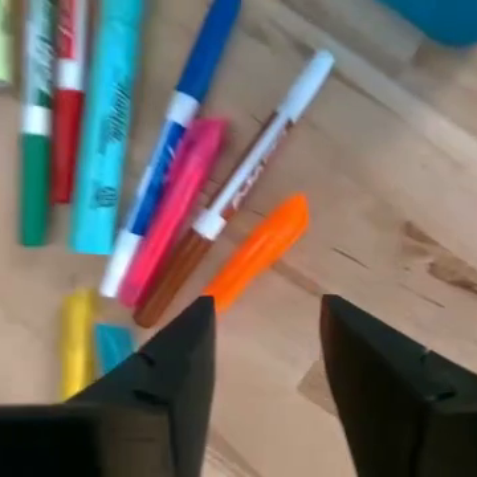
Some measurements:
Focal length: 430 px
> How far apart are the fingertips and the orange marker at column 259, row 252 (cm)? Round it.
7 centimetres.
